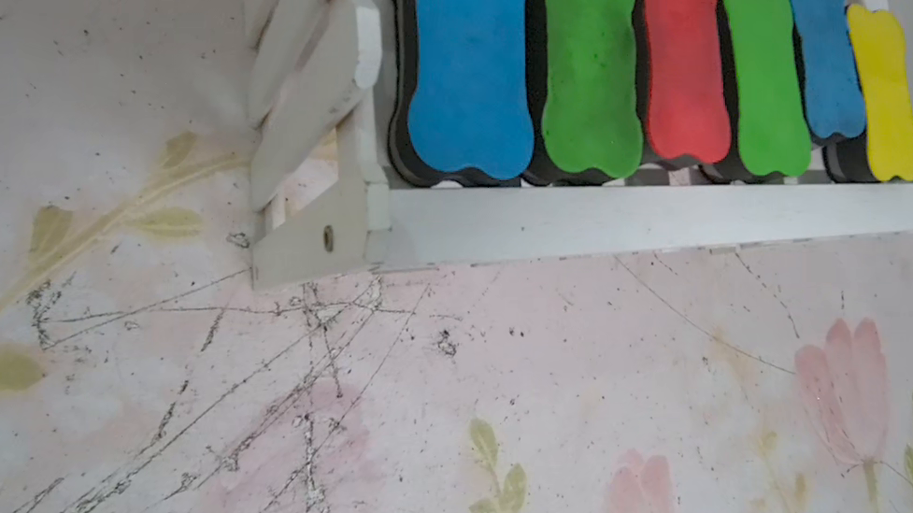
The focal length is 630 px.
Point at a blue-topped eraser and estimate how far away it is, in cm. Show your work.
Pixel: (462, 130)
Edge pixels: (399, 47), (525, 47)
Size in pixels = 525 − 399 = 126 px
Actual size ≈ 3.6 cm
Depth = focal length × actual size / size in pixels = 630 × 3.6 / 126 = 18.0 cm
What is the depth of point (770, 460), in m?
0.417
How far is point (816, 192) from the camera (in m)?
0.249
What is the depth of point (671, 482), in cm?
37.7
